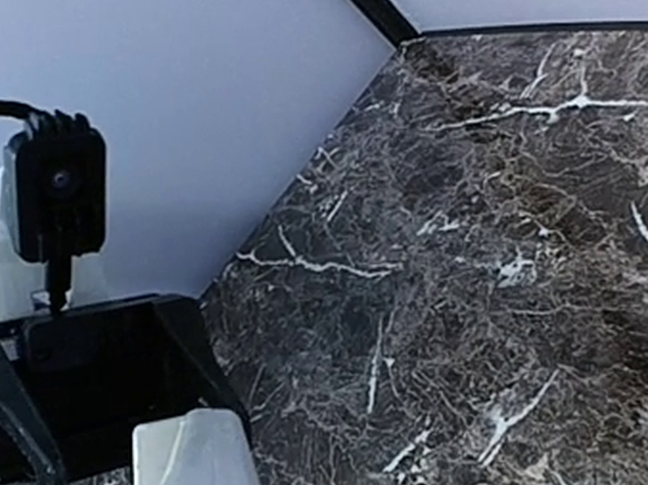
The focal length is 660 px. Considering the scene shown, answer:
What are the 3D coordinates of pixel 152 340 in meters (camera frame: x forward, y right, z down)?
(0.253, -0.068, 0.039)

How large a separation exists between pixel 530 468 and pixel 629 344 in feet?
0.292

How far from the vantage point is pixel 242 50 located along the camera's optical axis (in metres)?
0.784

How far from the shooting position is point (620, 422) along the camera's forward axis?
0.320m

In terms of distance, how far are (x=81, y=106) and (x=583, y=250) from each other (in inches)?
22.09

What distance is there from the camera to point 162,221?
0.777 meters

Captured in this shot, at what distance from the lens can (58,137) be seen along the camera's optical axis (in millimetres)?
221

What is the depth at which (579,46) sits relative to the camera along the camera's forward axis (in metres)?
0.544

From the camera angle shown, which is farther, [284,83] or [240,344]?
[284,83]

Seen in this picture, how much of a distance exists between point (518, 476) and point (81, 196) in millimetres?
271

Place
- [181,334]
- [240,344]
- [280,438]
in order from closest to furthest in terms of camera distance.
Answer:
[181,334] < [280,438] < [240,344]

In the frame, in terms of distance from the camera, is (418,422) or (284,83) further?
(284,83)

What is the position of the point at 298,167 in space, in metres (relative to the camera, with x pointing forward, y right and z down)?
(0.846, -0.033, -0.096)

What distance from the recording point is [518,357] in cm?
39.7

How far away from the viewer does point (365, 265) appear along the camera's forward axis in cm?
57.8

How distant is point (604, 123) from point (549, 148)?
0.050 metres

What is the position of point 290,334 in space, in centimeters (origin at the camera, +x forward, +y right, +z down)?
(59.1, -3.0, 8.3)

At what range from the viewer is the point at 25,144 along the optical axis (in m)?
0.213

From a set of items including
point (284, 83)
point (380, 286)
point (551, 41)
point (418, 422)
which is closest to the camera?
point (418, 422)

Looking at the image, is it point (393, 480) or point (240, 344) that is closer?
point (393, 480)

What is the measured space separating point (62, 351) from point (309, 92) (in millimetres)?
648

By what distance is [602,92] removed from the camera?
49.0cm

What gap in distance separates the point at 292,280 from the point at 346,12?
1.293 ft
